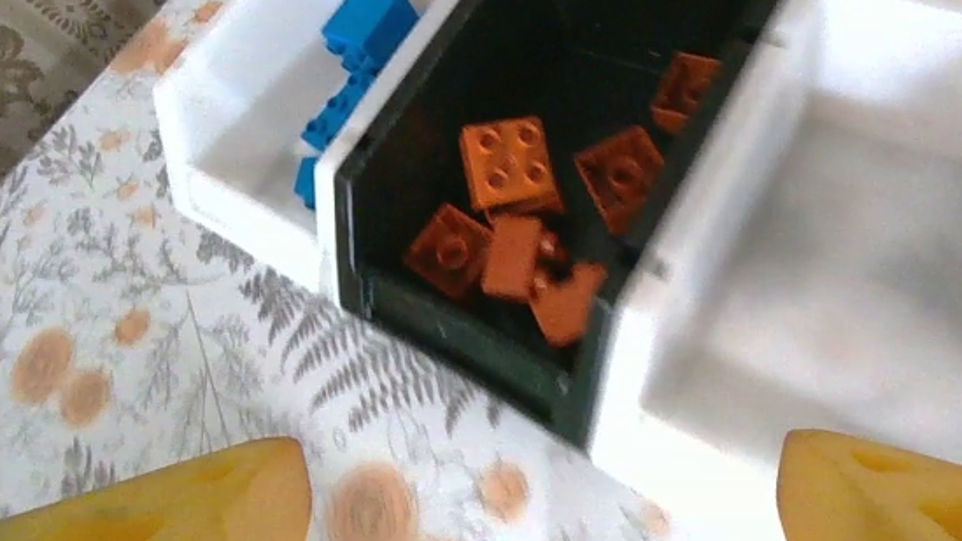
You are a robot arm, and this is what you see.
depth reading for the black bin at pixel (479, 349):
25 cm.
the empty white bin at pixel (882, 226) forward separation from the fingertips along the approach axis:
17 cm.
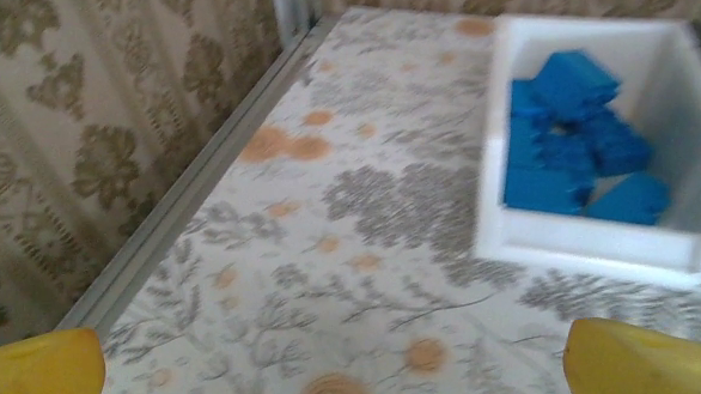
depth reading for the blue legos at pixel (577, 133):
33 cm.
